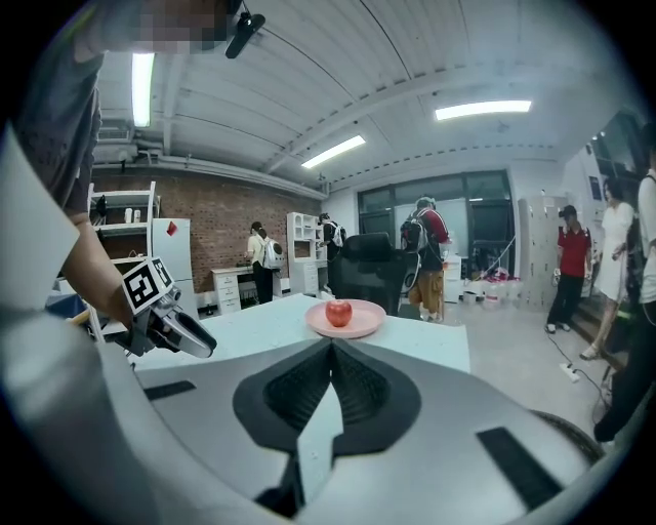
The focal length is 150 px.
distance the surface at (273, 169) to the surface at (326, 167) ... 1.19 m
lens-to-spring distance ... Not in this picture
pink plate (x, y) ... (366, 321)
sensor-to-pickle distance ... No pickle visible
